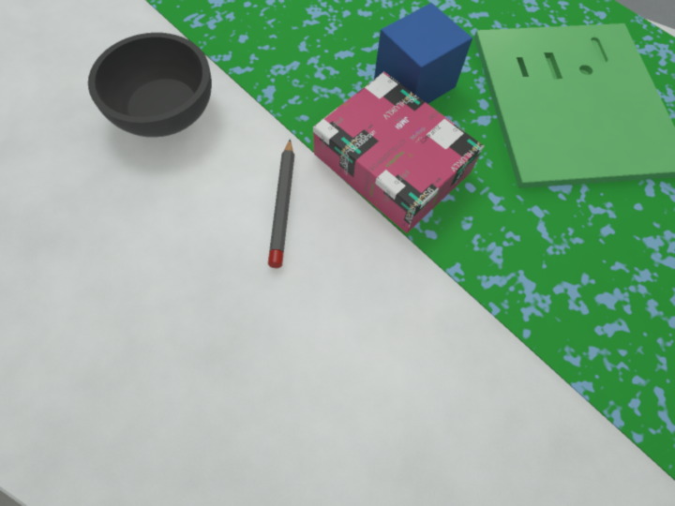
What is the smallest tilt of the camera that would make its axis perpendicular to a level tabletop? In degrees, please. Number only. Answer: 24
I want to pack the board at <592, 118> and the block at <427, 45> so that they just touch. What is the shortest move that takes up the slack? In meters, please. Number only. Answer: 0.03
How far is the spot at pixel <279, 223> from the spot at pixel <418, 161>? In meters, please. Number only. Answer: 0.10
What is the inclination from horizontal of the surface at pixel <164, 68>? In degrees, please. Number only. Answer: 51
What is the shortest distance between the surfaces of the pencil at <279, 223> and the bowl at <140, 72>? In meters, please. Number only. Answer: 0.06
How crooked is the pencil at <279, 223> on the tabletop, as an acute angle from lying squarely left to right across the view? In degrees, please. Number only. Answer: 87
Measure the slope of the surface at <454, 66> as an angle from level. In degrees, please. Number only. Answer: 90
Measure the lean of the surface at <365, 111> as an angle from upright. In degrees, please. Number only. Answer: 90
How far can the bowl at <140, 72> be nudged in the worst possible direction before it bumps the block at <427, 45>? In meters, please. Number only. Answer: 0.13
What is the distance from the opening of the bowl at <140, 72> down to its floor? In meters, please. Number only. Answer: 0.03
